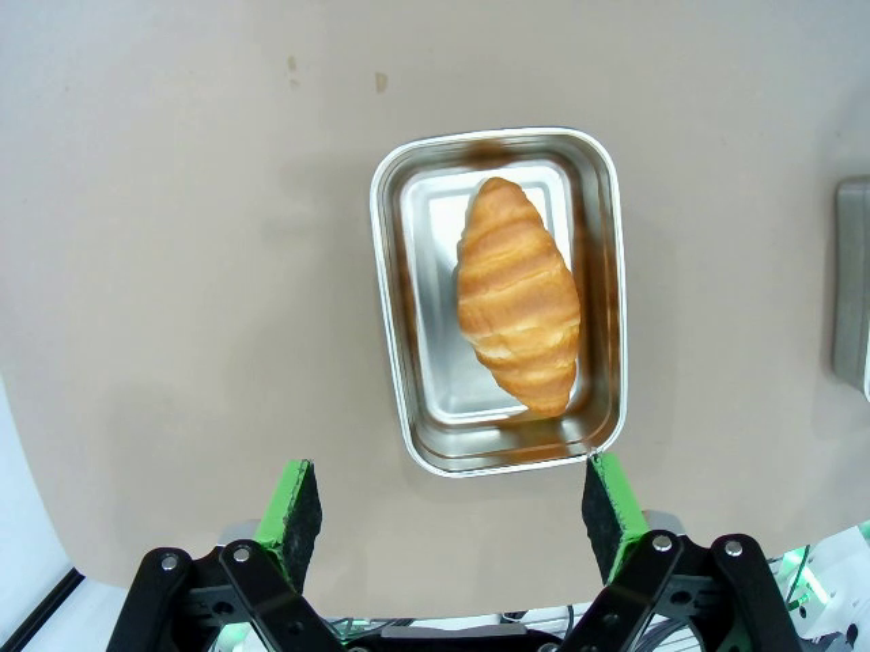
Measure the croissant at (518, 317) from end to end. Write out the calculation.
Real size ≈ 12.5 cm
Opposite edges: (518, 186), (518, 400)
Size in the image = 400 - 186 = 214 px
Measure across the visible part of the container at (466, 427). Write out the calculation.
Real size ≈ 12.7 cm
Opposite edges: (383, 313), (623, 289)
Size in the image = sqrt((623 - 383)^2 + (313 - 289)^2) = 241 px
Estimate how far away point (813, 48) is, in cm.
25.2
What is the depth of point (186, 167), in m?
0.283
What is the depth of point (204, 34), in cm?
26.0
